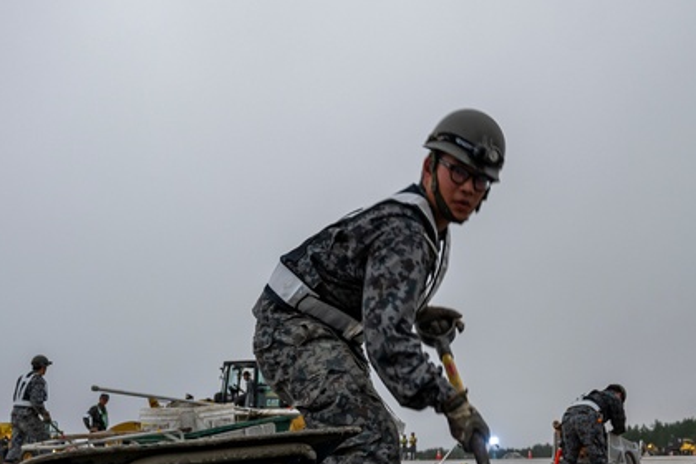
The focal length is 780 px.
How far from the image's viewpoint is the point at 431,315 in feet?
12.2

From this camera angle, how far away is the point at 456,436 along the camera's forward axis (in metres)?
2.89

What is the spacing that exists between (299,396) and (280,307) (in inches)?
16.1

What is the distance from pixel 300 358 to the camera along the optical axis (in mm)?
3254

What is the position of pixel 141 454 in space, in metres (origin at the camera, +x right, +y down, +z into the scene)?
(-0.59, 0.66, 2.38)

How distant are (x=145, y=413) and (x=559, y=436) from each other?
1026cm

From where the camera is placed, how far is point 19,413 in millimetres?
13359

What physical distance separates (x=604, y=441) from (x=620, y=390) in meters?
0.76

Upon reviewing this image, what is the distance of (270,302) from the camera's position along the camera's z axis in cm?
344

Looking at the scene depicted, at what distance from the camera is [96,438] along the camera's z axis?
2.85 metres

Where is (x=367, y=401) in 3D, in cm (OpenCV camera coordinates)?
(9, 69, 312)

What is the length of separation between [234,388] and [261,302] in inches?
610

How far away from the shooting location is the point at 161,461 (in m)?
2.33

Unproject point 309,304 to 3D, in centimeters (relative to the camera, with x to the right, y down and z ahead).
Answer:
(-14, 31, 331)

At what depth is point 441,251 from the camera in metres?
3.38

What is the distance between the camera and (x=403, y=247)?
3.01m
